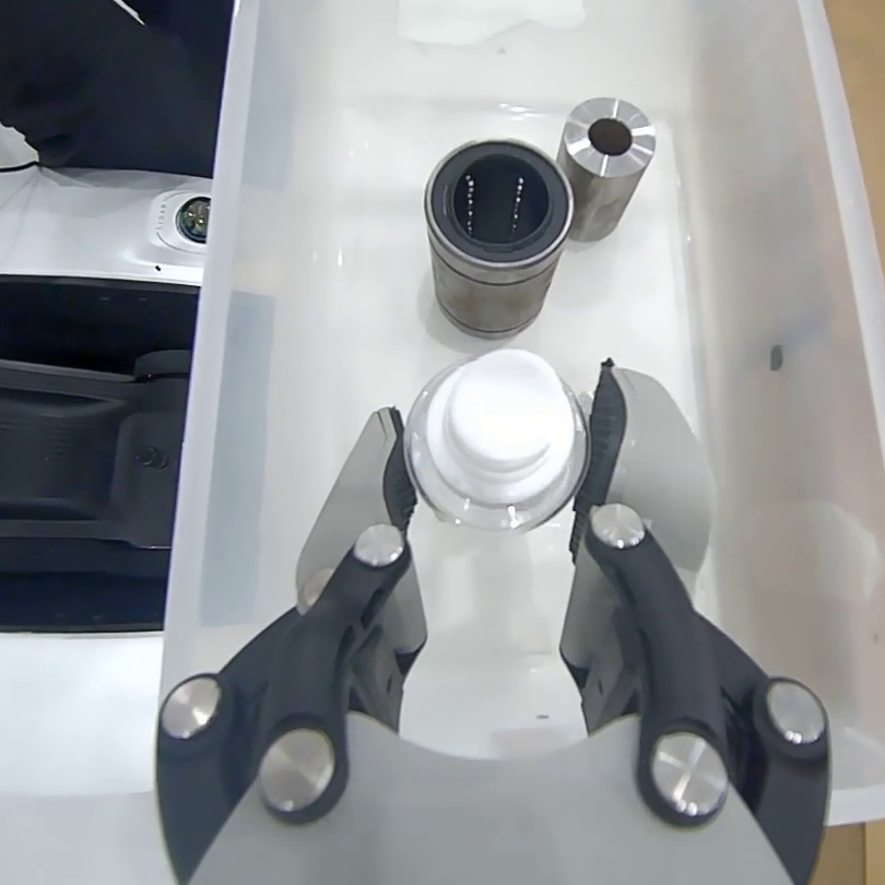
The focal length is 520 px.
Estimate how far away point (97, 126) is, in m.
0.465
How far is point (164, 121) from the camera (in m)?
0.494
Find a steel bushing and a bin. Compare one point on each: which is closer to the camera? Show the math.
Steel bushing: at (606, 166), depth ~ 20.4 cm
Bin: at (852, 292), depth ~ 15.2 cm
Comparison: 15.2 < 20.4
Closer to the camera: bin
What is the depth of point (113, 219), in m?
0.489
